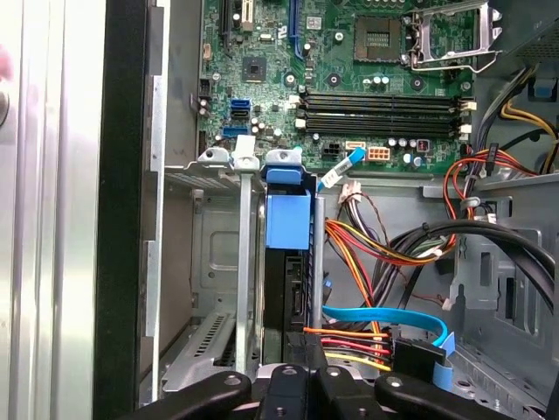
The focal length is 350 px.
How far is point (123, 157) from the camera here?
153 mm

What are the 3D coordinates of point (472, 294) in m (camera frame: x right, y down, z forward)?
(0.150, 0.062, 0.266)

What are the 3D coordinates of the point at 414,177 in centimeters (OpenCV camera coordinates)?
(12.4, -3.4, 31.6)

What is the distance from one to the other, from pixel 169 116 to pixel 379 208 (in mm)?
197

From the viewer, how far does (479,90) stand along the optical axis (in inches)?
12.49

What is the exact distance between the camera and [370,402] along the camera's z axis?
0.092 m

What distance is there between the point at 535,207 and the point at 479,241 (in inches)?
1.91

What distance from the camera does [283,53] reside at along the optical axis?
12.15 inches

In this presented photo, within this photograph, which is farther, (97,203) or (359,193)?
(359,193)

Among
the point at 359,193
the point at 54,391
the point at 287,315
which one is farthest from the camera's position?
the point at 54,391

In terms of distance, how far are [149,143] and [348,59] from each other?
220 mm

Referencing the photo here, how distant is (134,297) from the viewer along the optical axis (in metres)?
0.153

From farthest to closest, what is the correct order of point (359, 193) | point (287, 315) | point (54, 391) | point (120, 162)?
point (54, 391)
point (359, 193)
point (287, 315)
point (120, 162)

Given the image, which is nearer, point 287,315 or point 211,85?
point 287,315

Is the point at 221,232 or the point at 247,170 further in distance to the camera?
the point at 221,232

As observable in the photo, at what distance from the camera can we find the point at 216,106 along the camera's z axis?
30.8cm

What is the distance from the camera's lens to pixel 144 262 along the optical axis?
157 mm

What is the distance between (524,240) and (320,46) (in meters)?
0.224

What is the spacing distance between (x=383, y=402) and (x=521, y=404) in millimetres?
152

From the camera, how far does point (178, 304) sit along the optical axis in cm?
26.5

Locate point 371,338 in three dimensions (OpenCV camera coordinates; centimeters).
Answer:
(4.5, 6.0, 16.7)

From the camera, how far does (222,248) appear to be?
323 mm

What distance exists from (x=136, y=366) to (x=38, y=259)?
242 millimetres
